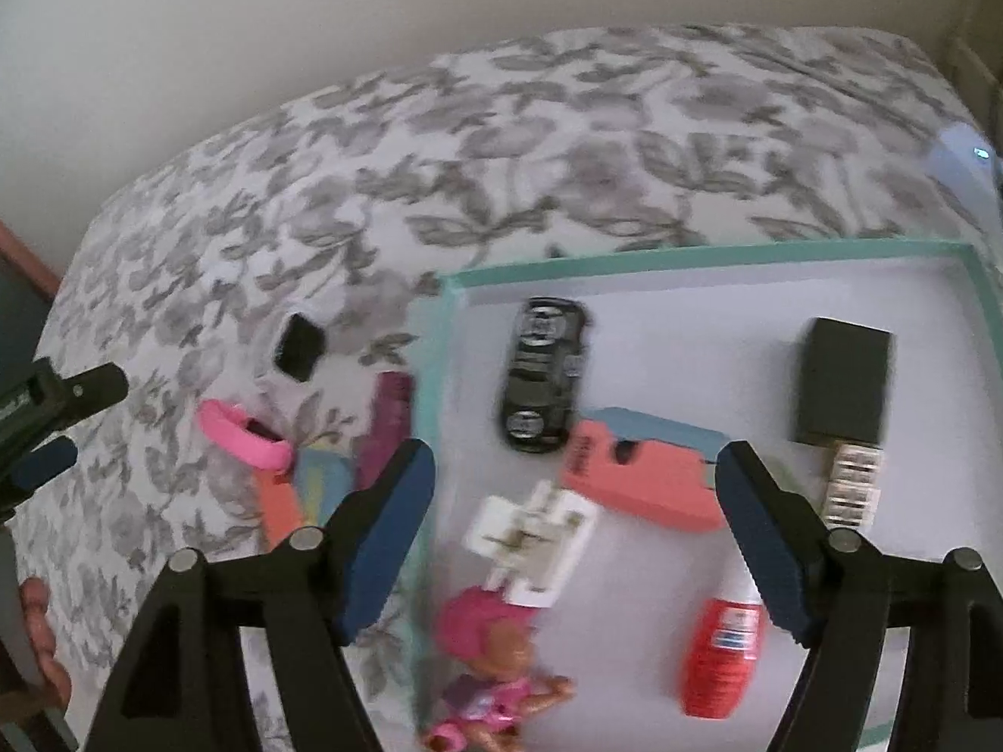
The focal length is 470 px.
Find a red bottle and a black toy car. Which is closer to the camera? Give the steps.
Red bottle: pixel (722, 651), depth ~ 13.7 cm
Black toy car: pixel (544, 375), depth ~ 19.5 cm
Depths: 13.7 < 19.5
Closer: red bottle
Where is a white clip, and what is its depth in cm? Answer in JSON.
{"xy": [532, 530], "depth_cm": 15.2}
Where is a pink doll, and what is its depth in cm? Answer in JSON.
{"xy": [487, 674], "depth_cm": 13.8}
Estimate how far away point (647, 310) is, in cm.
23.1
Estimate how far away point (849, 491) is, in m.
0.145
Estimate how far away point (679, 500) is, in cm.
16.8
